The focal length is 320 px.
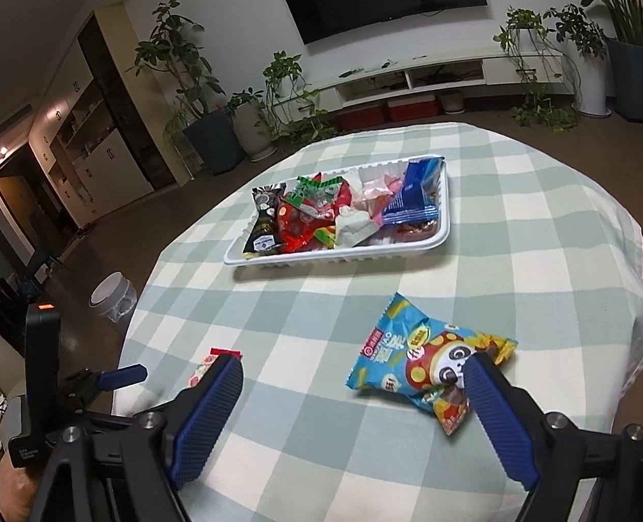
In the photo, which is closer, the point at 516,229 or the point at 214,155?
the point at 516,229

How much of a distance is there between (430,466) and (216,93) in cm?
275.8

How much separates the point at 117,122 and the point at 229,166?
1.50 meters

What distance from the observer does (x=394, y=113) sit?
193.5 cm

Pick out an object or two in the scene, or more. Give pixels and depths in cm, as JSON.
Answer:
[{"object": "blue cartoon snack bag", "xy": [429, 361], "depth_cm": 17.9}]

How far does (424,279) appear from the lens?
0.919 ft

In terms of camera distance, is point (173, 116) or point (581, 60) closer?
point (581, 60)

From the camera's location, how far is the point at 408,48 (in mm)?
1745

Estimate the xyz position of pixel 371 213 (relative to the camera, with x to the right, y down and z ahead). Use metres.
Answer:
(0.052, -0.050, 0.330)

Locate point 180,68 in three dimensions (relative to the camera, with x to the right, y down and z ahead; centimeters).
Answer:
(-122.7, -161.3, 210.2)

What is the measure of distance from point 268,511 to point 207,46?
112.52 inches

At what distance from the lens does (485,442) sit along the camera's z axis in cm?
15.5

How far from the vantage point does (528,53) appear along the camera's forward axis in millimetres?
1226

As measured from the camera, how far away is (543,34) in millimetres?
1143

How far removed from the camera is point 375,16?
1.62 meters

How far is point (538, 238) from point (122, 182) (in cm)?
394.5

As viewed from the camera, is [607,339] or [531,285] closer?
[607,339]

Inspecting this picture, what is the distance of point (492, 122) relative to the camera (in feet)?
5.06
